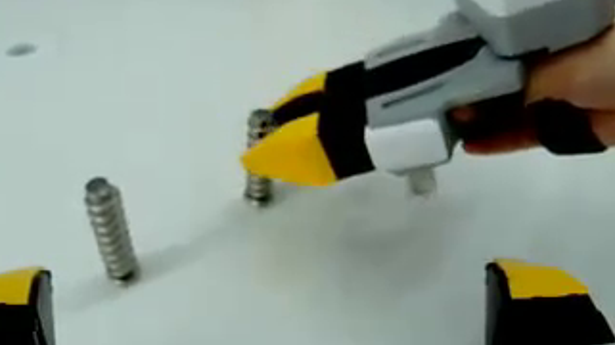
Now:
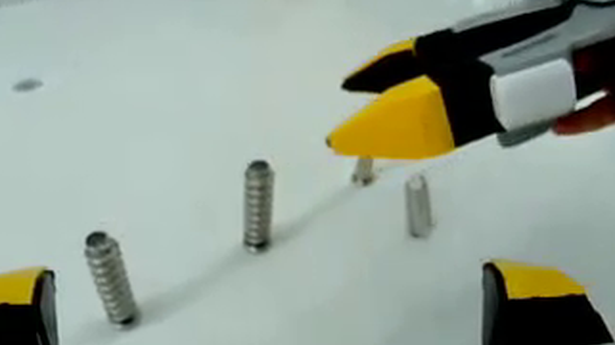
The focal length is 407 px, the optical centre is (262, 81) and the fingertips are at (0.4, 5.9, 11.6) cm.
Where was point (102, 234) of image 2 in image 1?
[102, 180]
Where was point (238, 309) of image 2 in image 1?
[241, 265]
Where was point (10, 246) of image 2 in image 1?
[4, 207]
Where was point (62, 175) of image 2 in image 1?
[56, 135]
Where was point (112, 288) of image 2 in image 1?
[112, 240]
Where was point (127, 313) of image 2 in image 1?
[127, 268]
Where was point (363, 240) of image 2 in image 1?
[365, 199]
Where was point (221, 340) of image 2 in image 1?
[224, 297]
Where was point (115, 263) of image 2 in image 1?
[116, 212]
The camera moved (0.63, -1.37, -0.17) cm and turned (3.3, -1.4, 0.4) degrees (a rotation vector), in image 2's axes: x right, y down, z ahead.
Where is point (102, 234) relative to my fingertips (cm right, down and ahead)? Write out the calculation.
In image 1: (102, 180)
Lens distortion: too large to triangulate
Estimated depth ≈ 15.2 cm
Right of the camera ≈ -6.7 cm
Down from the camera ≈ 6.4 cm
Offset = (right, down, depth) - fingertips = (-6.7, 6.4, 15.2) - (0.4, 5.9, 11.6) = (-7.1, 0.5, 3.6) cm
Between the fingers? no
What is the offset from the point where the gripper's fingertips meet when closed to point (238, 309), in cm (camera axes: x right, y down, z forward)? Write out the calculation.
In image 1: (241, 265)
Lens distortion: too large to triangulate
Estimated depth ≈ 18.2 cm
Right of the camera ≈ -1.2 cm
Down from the camera ≈ 11.5 cm
Offset = (right, down, depth) - fingertips = (-1.2, 11.5, 18.2) - (0.4, 5.9, 11.6) = (-1.6, 5.6, 6.6) cm
Between the fingers? no
